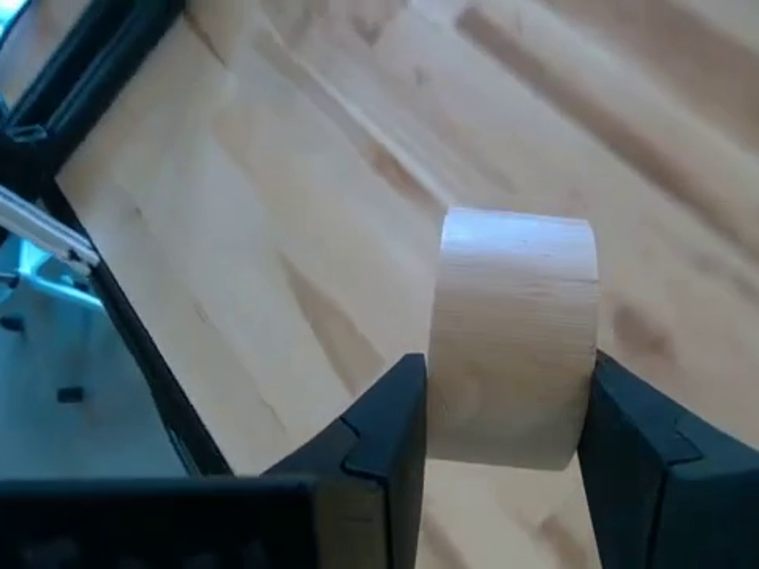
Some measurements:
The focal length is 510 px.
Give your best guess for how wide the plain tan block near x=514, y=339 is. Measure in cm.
about 3.0 cm
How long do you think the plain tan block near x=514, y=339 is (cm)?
about 5.1 cm
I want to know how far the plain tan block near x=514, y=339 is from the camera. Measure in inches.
about 3.7 in
